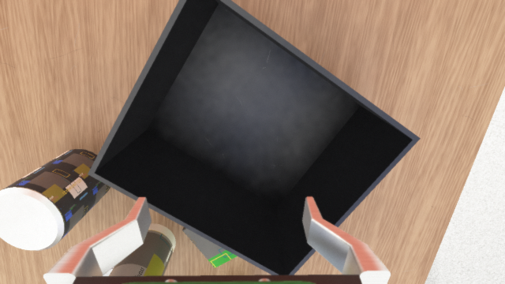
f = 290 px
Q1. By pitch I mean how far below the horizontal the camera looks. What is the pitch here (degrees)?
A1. 70

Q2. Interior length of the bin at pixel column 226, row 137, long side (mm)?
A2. 199

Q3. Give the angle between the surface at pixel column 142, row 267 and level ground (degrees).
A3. 90

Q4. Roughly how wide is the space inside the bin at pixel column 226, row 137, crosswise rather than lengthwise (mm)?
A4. 171

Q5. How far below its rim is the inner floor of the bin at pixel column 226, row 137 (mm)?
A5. 124

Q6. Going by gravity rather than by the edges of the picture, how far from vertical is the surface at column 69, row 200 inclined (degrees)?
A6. 0

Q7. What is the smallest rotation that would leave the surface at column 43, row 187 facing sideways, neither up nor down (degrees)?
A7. 0

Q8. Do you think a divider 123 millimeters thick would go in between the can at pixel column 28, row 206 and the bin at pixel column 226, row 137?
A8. no

